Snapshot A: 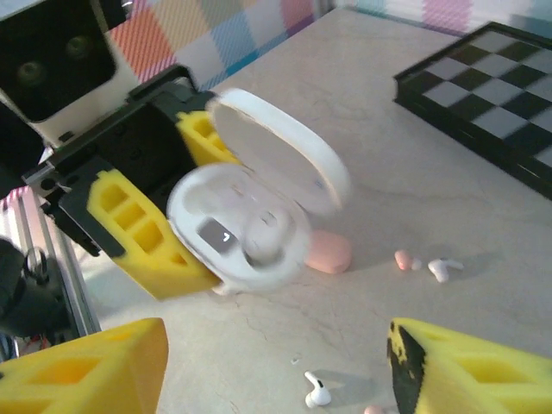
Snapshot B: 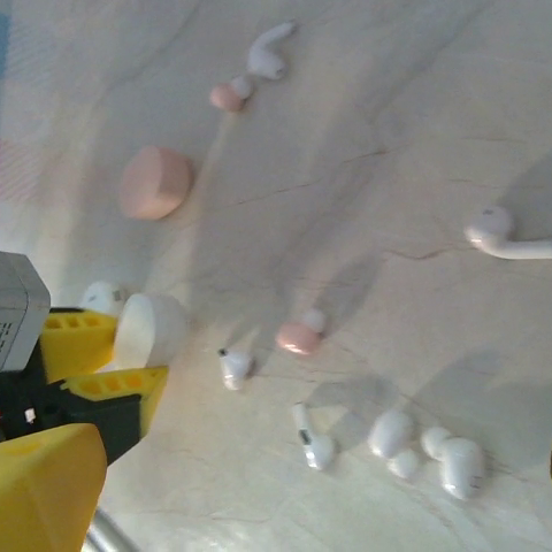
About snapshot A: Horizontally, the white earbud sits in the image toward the right.
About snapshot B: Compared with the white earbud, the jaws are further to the left in the image.
